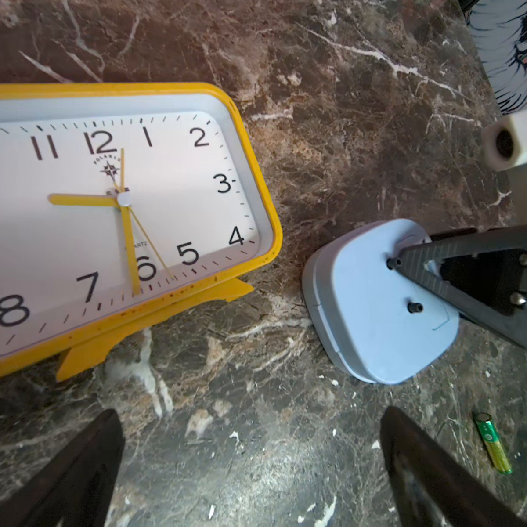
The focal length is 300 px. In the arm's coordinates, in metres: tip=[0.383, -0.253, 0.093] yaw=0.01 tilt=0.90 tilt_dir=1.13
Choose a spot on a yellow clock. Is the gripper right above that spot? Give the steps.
Yellow clock: pixel (62, 227)
Where the gripper would land: (181, 398)
Gap right in the image ~ -0.064 m
Gap up in the image ~ 0.067 m
Image right, in the arm's axes = (cos(yaw), sin(yaw)) = (cos(0.01), sin(0.01)) = (1.000, 0.010)
Image up, in the arm's axes = (-sin(yaw), cos(yaw)) = (-0.010, 1.000)
Move = gap right * image right + gap up * image up = -0.064 * (1.000, 0.010) + 0.067 * (-0.010, 1.000) = (-0.065, 0.066) m
Target = tip + move = (0.383, -0.253) + (-0.065, 0.066) = (0.318, -0.187) m
Distance to move = sqrt((-0.065)**2 + 0.066**2) = 0.093 m
Lined up (within 0.02 m)? 0.093 >= 0.02, so no
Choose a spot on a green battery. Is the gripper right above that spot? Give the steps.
Green battery: pixel (492, 441)
Where the gripper would land: (181, 398)
Gap right in the image ~ 0.290 m
Gap up in the image ~ -0.050 m
Image right, in the arm's axes = (cos(yaw), sin(yaw)) = (cos(0.01), sin(0.01)) = (1.000, 0.010)
Image up, in the arm's axes = (-sin(yaw), cos(yaw)) = (-0.010, 1.000)
Move = gap right * image right + gap up * image up = 0.290 * (1.000, 0.010) + (-0.050) * (-0.010, 1.000) = (0.290, -0.047) m
Target = tip + move = (0.383, -0.253) + (0.290, -0.047) = (0.673, -0.300) m
Distance to move = sqrt(0.290**2 + (-0.047)**2) = 0.294 m
Lined up (within 0.02 m)? 0.294 >= 0.02, so no
